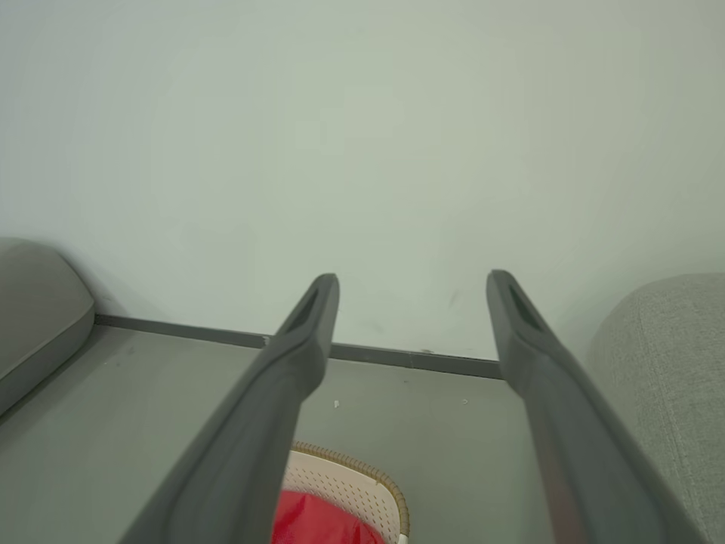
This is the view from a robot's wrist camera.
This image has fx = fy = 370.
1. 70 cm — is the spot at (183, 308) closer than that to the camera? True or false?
False
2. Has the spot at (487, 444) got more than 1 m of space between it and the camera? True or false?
False
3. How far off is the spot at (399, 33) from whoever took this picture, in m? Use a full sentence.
Looking through the camera, the spot at (399, 33) is about 0.43 m away.
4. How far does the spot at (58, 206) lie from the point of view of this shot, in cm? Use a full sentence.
The spot at (58, 206) has a depth from the camera of 93 cm.
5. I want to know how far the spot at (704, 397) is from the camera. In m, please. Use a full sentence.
The spot at (704, 397) appears at a camera distance of 0.23 m.
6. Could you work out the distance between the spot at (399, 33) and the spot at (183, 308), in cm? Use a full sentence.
A string stretched from the spot at (399, 33) to the spot at (183, 308) would measure 83 cm.
